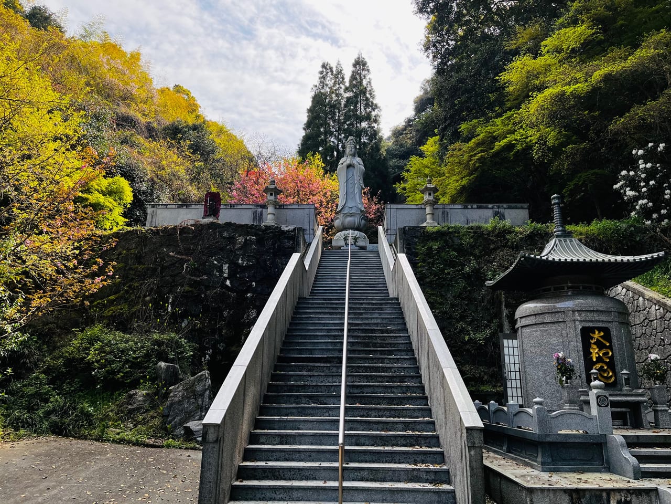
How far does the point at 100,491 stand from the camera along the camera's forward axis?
569cm

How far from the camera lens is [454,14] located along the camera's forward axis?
71.1 feet

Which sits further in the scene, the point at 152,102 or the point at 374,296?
the point at 152,102

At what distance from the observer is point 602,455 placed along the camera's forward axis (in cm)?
526

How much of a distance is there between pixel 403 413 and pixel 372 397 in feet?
1.73

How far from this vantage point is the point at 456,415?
4.55 m

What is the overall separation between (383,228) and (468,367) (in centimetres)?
642

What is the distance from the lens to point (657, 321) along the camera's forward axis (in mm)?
9734

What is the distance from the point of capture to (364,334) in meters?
7.97

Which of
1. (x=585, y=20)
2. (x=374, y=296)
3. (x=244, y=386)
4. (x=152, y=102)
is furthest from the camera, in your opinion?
(x=152, y=102)

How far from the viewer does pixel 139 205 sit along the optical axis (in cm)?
2031

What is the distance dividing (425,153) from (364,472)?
2416 centimetres

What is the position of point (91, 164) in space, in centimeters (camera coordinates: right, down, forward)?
(-814, -293, 1412)

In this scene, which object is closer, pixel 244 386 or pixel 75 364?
pixel 244 386

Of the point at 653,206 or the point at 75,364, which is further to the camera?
the point at 653,206

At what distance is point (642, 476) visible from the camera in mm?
5227

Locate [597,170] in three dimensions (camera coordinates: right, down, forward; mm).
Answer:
(9298, -2889, 15000)

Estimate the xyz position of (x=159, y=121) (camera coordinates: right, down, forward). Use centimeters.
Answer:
(-1185, -878, 2852)

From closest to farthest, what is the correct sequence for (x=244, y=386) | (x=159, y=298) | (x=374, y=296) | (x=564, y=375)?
(x=244, y=386), (x=564, y=375), (x=374, y=296), (x=159, y=298)

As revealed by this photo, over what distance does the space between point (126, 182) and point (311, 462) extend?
15819 millimetres

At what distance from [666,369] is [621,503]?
21.4 ft

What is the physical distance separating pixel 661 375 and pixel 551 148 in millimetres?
11520

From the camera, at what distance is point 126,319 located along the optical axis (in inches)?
468
